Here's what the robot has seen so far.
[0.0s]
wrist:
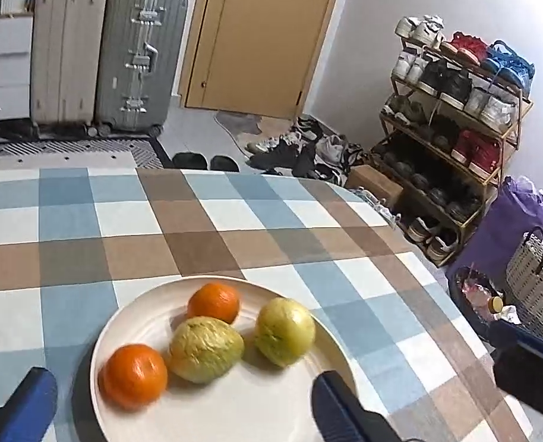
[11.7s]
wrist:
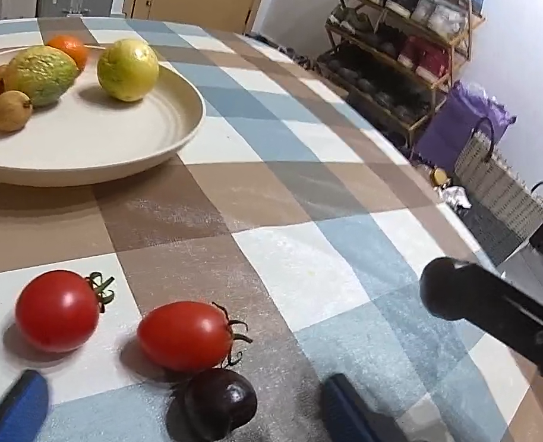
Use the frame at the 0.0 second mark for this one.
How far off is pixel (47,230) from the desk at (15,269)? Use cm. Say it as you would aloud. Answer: six centimetres
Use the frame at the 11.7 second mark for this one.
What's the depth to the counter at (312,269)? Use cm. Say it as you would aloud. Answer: twenty-one centimetres
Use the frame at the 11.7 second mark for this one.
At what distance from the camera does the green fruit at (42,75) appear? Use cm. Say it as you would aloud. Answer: nineteen centimetres
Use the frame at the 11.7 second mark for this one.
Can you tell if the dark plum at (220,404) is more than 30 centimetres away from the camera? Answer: nope
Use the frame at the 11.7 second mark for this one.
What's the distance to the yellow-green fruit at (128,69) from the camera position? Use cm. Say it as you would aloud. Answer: twenty-three centimetres
